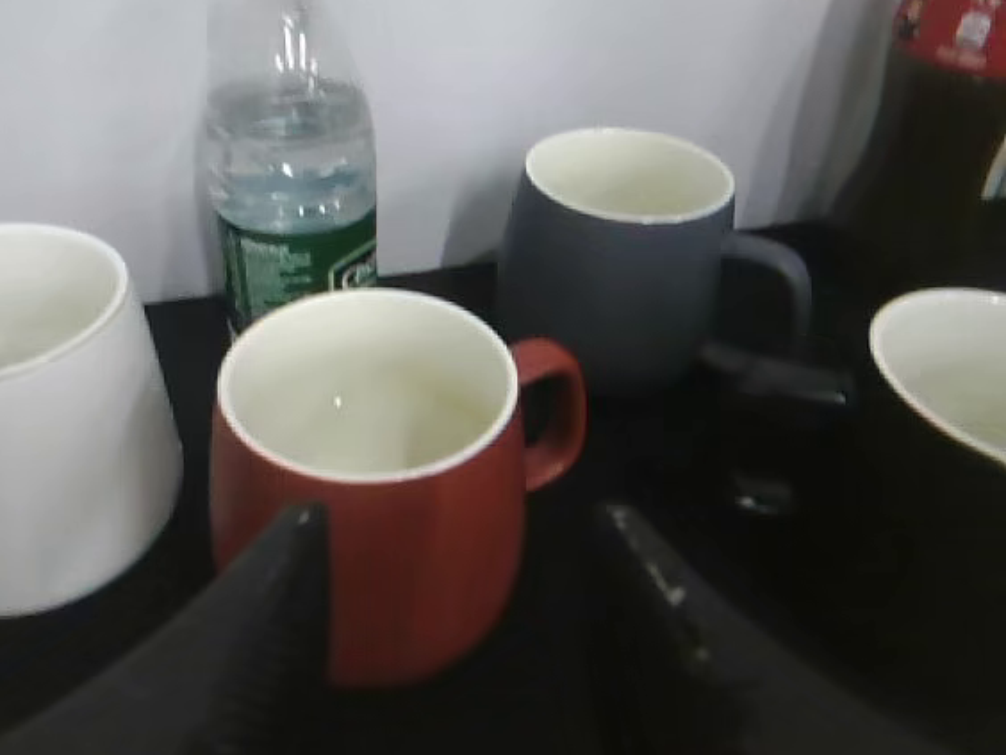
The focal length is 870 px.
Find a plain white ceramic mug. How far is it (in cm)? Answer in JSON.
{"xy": [8, 411], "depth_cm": 22.1}
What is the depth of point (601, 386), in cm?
32.5
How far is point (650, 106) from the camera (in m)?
0.395
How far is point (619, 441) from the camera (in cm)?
31.1
